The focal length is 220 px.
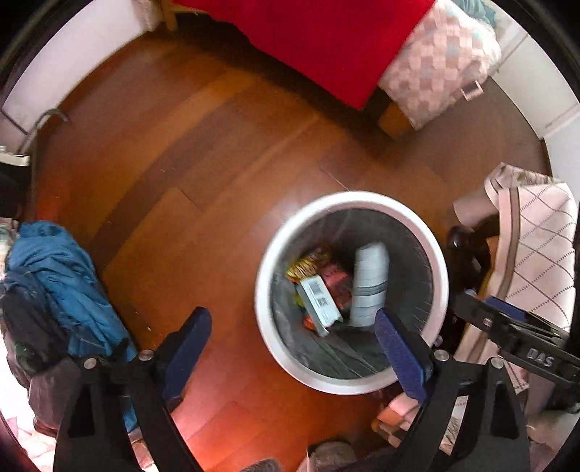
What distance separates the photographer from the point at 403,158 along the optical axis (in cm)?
57.9

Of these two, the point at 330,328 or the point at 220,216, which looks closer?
the point at 330,328

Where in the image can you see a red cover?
(326,43)

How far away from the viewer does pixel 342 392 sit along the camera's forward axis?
21.2cm

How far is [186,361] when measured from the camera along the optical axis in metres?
0.08

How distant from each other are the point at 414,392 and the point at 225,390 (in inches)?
20.02

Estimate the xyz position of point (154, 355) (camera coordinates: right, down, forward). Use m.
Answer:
(-0.055, 0.044, 0.068)

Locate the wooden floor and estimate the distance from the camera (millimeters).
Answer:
(203, 153), 521 millimeters

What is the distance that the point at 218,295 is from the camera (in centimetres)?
46.8

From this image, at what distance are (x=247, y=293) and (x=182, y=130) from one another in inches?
19.52

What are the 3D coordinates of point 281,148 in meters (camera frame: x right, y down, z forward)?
(-0.029, -0.257, 0.542)

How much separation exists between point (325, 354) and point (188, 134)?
63.3cm

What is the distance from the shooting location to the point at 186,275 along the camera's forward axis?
1.533ft

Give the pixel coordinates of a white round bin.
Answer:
(349, 381)

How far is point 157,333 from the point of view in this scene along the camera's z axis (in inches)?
17.11

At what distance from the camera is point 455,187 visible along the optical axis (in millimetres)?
589

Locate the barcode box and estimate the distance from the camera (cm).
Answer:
(319, 301), 38.3 cm

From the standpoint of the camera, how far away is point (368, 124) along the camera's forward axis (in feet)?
1.92

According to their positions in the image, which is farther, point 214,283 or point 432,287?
point 214,283

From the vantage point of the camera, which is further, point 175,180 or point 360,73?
point 175,180

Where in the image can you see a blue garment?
(61, 275)

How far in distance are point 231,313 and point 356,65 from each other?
2.138 feet
